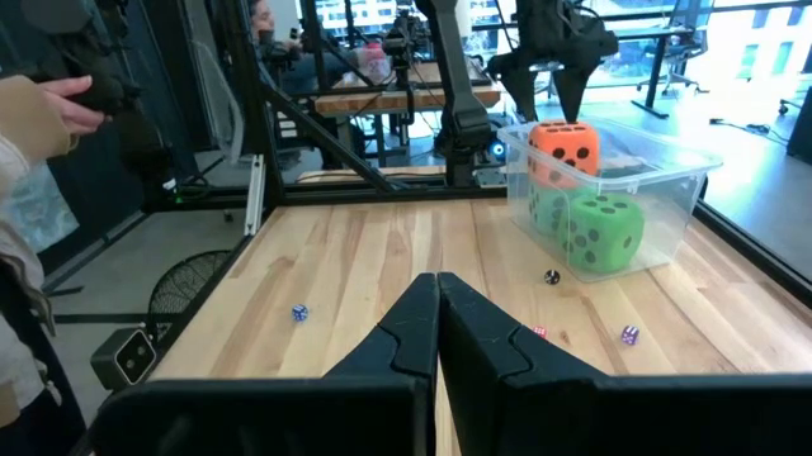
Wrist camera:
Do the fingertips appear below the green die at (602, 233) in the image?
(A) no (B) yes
B
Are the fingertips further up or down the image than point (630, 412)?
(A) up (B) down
A
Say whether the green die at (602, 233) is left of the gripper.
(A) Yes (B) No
B
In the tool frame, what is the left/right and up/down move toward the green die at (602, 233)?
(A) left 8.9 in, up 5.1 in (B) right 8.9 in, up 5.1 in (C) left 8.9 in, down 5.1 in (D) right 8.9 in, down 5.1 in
D
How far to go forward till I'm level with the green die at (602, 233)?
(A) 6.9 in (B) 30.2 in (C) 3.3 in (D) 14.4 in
D
